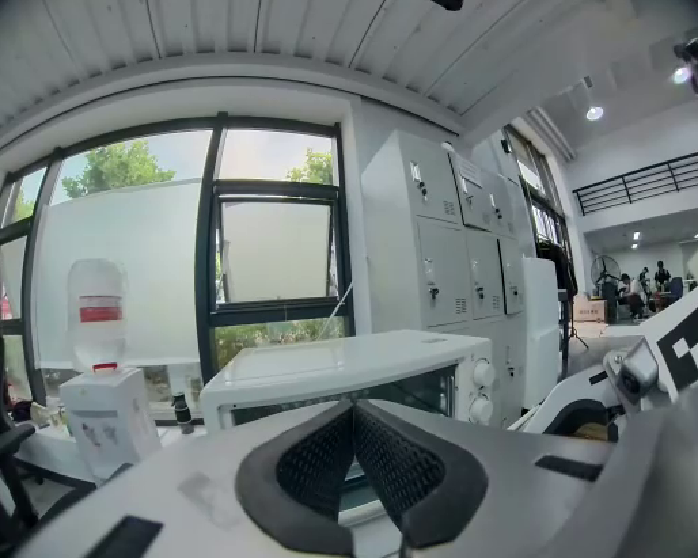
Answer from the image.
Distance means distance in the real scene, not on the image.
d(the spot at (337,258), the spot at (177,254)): 103 centimetres
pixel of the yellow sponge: Not found
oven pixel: (345,368)
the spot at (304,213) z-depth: 146 centimetres
